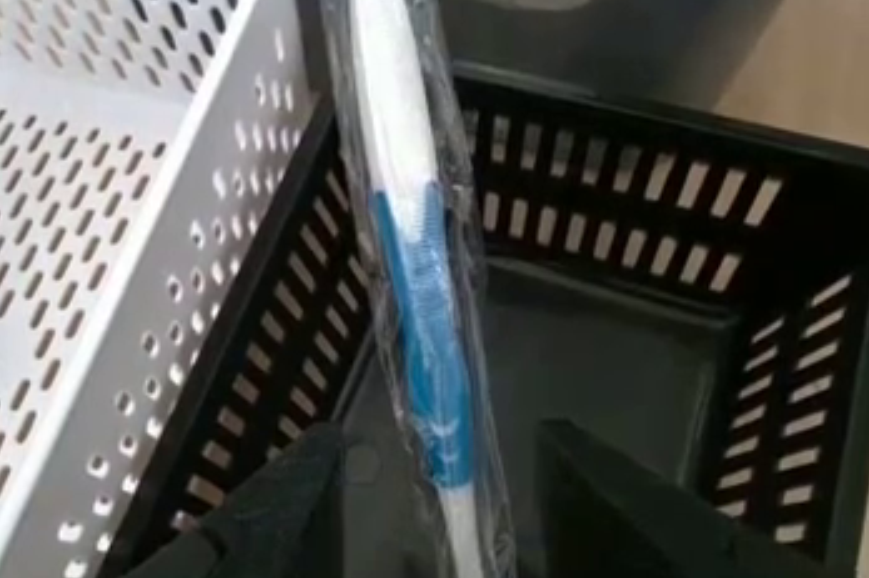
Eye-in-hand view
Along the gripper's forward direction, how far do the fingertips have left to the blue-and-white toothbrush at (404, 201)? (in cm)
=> 5.9 cm
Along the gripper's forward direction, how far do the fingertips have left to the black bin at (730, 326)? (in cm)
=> 8.0 cm
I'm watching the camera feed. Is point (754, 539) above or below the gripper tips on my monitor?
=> below
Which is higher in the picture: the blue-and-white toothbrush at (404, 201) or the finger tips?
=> the blue-and-white toothbrush at (404, 201)
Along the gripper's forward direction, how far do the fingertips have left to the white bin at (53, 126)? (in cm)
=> 14.5 cm
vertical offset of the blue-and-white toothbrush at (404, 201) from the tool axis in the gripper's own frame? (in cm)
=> up 2.1 cm
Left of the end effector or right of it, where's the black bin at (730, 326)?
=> right
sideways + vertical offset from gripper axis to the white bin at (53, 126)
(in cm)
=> left 10.1 cm and up 2.4 cm
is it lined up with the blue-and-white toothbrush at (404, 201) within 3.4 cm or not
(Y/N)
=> Y
